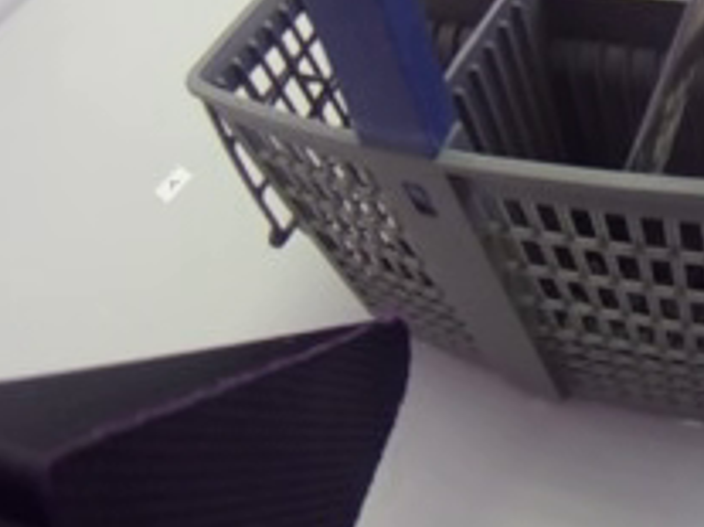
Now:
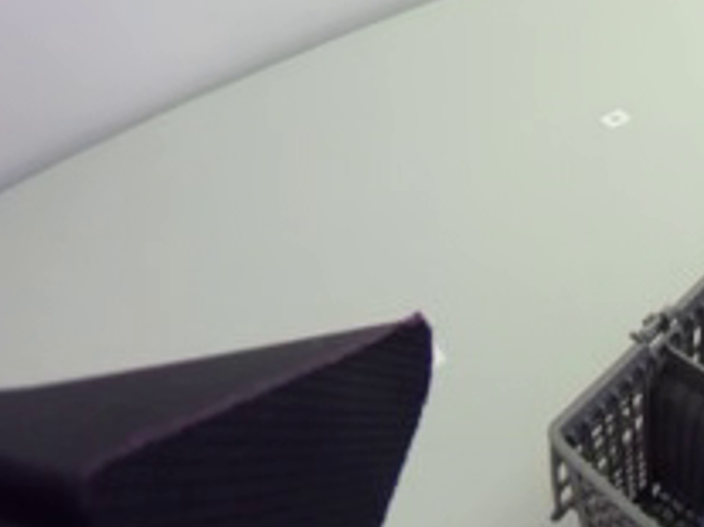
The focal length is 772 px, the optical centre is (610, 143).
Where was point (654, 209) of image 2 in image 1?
out of view
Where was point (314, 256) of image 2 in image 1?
[62, 141]
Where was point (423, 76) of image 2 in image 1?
out of view
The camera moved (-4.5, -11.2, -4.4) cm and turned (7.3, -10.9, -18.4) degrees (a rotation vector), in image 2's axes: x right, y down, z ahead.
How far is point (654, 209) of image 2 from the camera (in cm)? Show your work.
Match in image 1: out of view, so can't triangulate
Depth: about 48.5 cm
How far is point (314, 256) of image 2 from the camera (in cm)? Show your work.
Match in image 1: (62, 141)
Lens distortion: too large to triangulate
Depth: about 46.3 cm
